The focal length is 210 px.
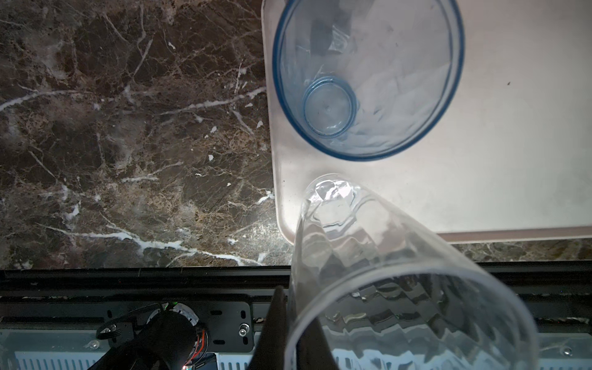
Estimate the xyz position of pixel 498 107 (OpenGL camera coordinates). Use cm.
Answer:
(22.0, 7.0, -21.9)

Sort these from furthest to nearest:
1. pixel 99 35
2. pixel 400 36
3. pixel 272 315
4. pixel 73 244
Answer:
pixel 73 244
pixel 99 35
pixel 400 36
pixel 272 315

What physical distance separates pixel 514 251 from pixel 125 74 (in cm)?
49.1

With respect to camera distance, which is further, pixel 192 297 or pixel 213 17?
pixel 192 297

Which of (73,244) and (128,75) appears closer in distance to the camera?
(128,75)

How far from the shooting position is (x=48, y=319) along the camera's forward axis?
0.967 ft

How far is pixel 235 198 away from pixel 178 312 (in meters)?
0.154

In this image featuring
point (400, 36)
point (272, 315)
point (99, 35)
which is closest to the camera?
point (272, 315)

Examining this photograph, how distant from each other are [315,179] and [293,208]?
4.1 centimetres

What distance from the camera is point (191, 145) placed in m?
0.247

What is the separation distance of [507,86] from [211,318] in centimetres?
42.3

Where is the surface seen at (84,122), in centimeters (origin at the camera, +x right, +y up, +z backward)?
(-24.8, 6.3, -25.1)

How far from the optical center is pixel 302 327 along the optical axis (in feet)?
0.222

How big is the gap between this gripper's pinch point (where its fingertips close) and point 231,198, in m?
0.177

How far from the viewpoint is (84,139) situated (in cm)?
25.4

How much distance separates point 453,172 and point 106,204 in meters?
0.418

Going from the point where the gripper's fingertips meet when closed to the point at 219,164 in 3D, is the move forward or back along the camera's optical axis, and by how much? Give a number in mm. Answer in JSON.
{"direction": "forward", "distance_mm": 154}

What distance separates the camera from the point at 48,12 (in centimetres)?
23.5

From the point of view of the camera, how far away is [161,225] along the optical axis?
0.866 feet

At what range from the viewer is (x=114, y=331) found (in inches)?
10.82

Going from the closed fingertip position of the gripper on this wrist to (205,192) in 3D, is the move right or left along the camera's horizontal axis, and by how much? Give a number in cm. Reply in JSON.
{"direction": "left", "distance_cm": 10.2}

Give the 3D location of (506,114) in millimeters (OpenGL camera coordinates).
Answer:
(229, 63, -219)

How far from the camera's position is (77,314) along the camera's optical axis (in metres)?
0.290

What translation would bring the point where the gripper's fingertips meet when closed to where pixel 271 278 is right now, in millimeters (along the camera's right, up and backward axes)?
(-23, -69, -171)

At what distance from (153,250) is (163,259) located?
1.7cm

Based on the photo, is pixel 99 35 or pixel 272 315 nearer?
pixel 272 315

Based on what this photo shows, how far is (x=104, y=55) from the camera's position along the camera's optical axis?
23.9 centimetres
